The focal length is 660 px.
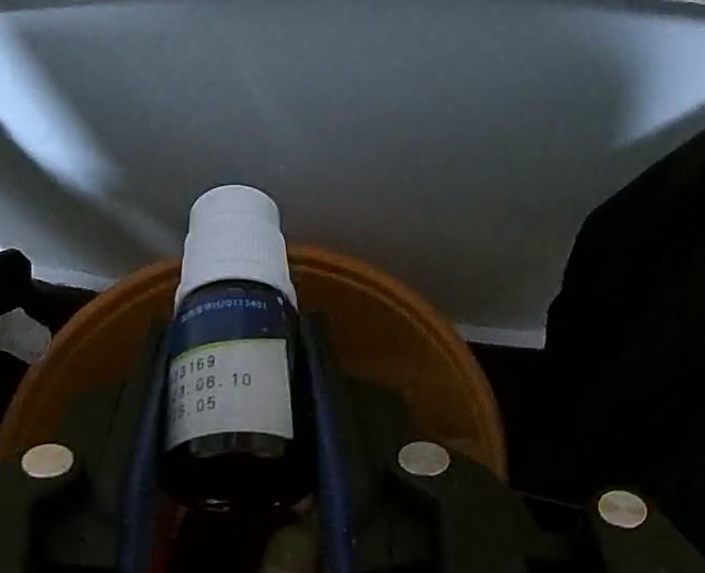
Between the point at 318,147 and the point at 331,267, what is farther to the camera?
the point at 331,267

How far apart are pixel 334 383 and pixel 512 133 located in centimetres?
17.5

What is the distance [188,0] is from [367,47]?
0.206 feet

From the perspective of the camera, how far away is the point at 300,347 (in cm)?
11.0

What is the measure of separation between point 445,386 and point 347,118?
0.134m

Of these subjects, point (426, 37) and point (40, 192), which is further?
point (40, 192)

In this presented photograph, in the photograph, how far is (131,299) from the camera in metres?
0.317

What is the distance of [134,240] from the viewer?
417 millimetres

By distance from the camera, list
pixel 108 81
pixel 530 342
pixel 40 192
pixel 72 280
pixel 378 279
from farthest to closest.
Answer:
pixel 72 280 → pixel 530 342 → pixel 40 192 → pixel 378 279 → pixel 108 81

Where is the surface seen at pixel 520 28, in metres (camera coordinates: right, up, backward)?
(0.055, 0.078, -0.188)

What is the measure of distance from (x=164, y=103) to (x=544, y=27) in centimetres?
16.0

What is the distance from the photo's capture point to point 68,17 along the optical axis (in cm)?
21.3

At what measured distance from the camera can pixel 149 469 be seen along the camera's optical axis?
8.6 centimetres

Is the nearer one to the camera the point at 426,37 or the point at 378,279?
the point at 426,37

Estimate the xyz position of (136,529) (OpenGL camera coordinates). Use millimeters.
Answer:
(-25, -31, -73)

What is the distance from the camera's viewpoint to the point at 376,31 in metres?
0.202

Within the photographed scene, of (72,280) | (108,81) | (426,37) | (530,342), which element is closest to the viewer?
(426,37)

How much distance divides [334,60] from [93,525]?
18.5cm

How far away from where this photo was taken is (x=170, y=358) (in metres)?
0.107

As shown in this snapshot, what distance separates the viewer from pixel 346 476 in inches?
3.21

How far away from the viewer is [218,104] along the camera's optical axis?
0.256 metres

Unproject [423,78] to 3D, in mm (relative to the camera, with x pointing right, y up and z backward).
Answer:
(26, 72, -221)

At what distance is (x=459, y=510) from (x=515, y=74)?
17.2cm
